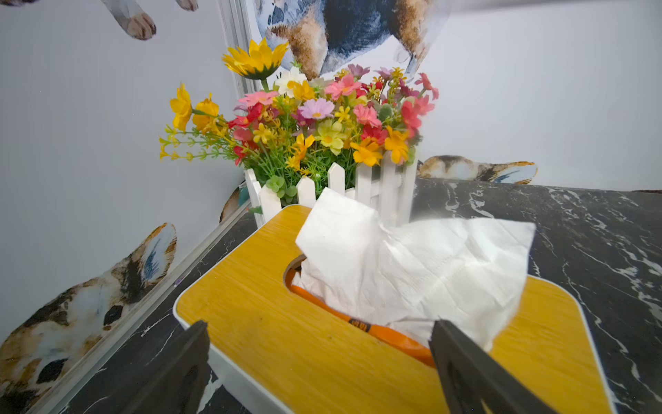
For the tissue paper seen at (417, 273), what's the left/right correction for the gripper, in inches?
Something like 1.7 inches to the right.
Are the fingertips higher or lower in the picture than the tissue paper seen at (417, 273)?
The fingertips are lower in the picture.
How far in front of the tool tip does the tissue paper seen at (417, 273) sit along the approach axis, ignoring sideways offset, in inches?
Still 0.8 inches.
